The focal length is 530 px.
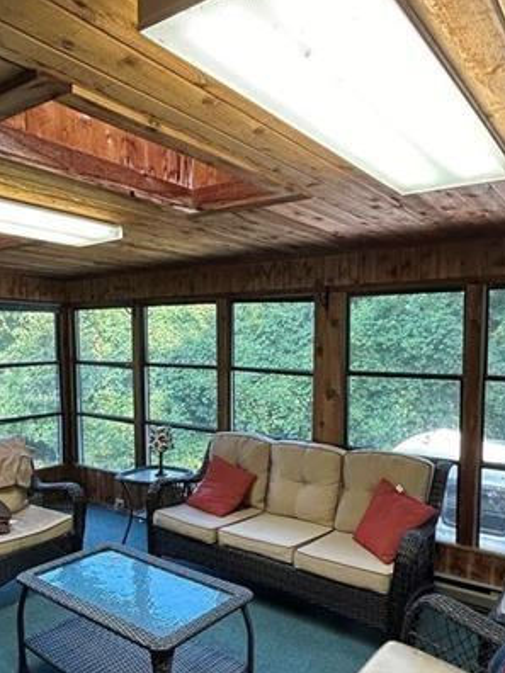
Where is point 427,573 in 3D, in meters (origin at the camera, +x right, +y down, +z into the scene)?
(1.06, 1.44, 3.09)

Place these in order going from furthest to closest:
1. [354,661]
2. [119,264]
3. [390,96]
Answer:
[119,264] > [354,661] > [390,96]

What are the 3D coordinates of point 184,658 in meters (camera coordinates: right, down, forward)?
(-0.34, 1.65, 2.61)

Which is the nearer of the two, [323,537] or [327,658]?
[327,658]

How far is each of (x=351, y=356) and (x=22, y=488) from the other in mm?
2781

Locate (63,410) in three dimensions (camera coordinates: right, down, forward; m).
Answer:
(-2.16, 0.88, 6.18)

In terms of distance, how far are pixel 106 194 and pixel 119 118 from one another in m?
0.86

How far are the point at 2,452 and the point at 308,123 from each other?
12.1 ft

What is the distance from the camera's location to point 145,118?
65.9 inches

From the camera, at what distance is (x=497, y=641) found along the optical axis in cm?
197

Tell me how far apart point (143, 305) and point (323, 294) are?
212 cm

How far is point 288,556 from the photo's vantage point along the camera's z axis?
3.20 metres

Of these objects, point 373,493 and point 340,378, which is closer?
point 373,493

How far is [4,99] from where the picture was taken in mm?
1577

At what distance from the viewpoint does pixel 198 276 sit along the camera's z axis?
504 centimetres

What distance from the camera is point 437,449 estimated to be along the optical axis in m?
3.72

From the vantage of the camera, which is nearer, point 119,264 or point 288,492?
point 288,492

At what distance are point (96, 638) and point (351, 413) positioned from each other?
7.65ft

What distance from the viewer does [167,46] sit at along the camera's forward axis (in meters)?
1.13

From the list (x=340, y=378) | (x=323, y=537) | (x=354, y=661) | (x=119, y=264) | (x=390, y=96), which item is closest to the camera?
(x=390, y=96)

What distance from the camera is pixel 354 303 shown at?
13.6ft

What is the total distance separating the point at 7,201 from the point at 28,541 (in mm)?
2273

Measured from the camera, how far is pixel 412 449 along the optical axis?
3.82 metres
